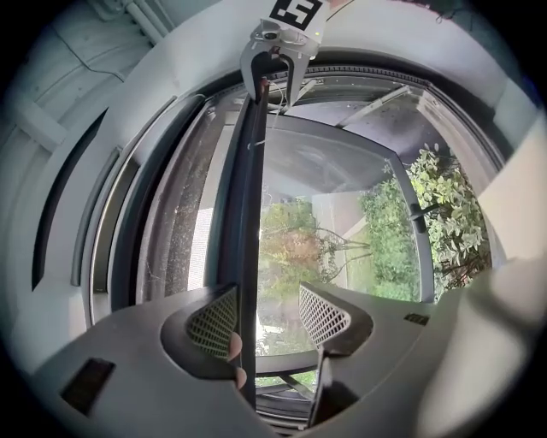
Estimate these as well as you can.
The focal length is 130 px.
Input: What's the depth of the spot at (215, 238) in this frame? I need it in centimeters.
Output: 11.8 centimeters
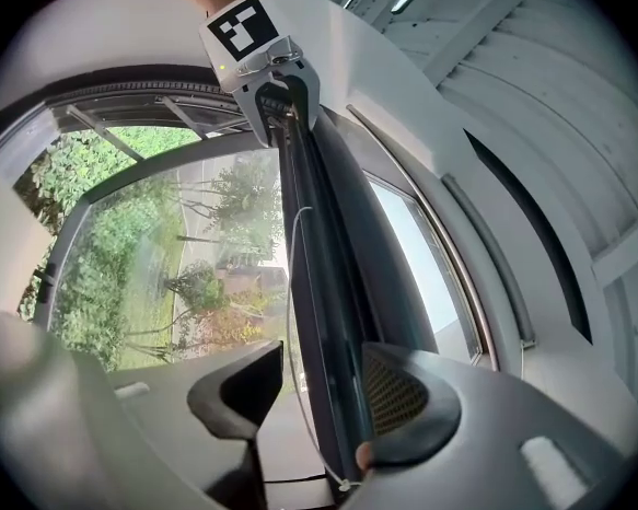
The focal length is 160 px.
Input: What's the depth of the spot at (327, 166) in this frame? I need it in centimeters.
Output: 20.4 centimeters
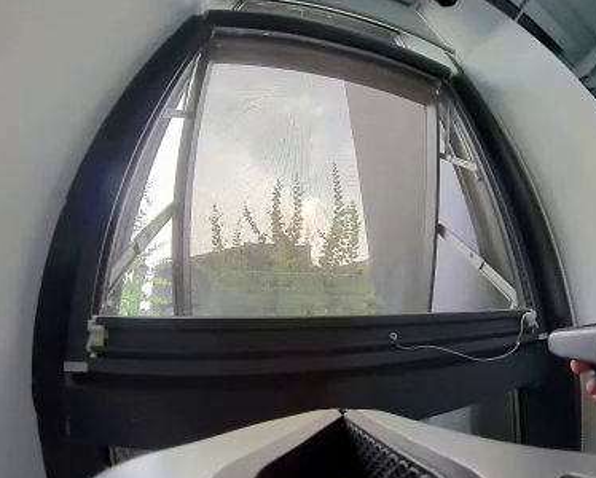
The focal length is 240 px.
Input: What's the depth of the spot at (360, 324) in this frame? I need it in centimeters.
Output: 25.0 centimeters
